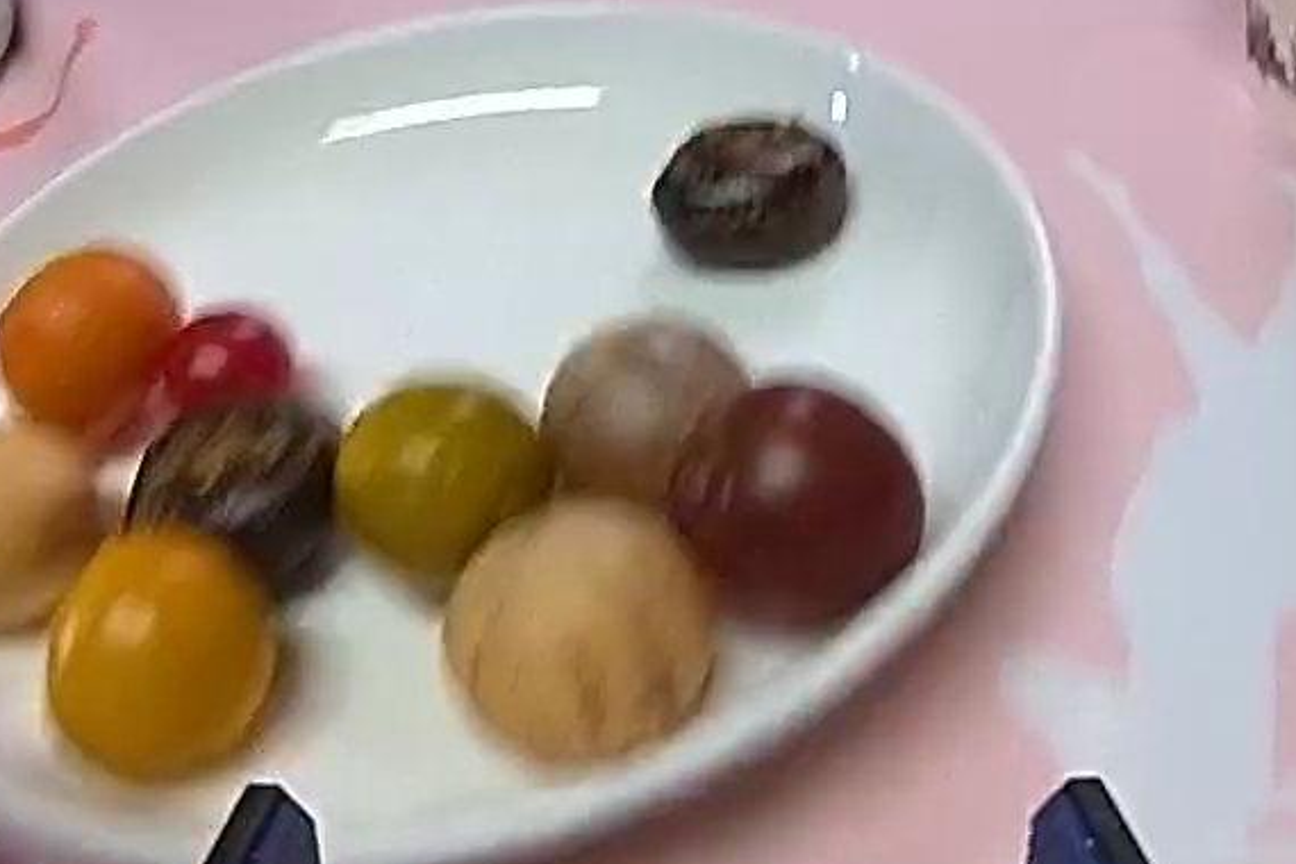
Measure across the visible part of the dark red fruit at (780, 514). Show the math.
Physical size ≈ 3.7 cm
Opposite edges: (700, 566), (902, 438)
Size in pixels = √((902 − 700)² + (566 − 438)²) = 239 px
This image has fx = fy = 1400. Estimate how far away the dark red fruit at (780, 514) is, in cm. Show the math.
Distance = focal length × physical size / size in pixels = 1400 × 3.7 / 239 = 21.7 cm
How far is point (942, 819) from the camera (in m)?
0.215
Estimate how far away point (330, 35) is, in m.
0.422
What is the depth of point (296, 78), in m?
0.359
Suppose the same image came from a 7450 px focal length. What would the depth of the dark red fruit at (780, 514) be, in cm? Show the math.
Distance = focal length × physical size / size in pixels = 7450 × 3.7 / 239 = 115.3 cm
